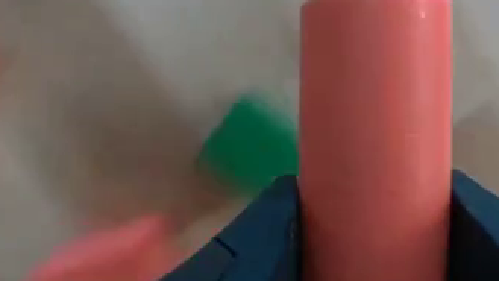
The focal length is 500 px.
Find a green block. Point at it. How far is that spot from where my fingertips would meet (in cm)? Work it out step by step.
Where the fingertips would meet: pixel (367, 194), depth ~ 10.9 cm
Green block: pixel (249, 154), depth ~ 14.0 cm
Forward = object depth - fingertip depth = 14.0 - 10.9 = 3.1 cm
Right of the fingertips ~ -3.0 cm
Down from the fingertips ~ -0.6 cm
Total distance = sqrt(forward**2 + right**2 + down**2) = sqrt(3.1**2 + (-3.0)**2 + (-0.6)**2) = 4.4 cm
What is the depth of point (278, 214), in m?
0.085
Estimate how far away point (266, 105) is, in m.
0.139
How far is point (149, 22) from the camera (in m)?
0.146
